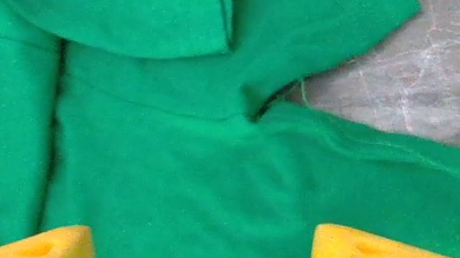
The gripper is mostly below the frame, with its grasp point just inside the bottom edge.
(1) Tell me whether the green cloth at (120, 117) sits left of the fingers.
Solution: yes
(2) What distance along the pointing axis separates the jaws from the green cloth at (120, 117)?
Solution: Measured along the approach axis, the fingertips are short of the green cloth at (120, 117) by 0.116 m.
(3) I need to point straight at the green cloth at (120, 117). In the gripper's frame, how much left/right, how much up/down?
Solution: The sideways and vertical offset from the gripper's axis to the green cloth at (120, 117) is 0.038 m to the left and 0.040 m down.
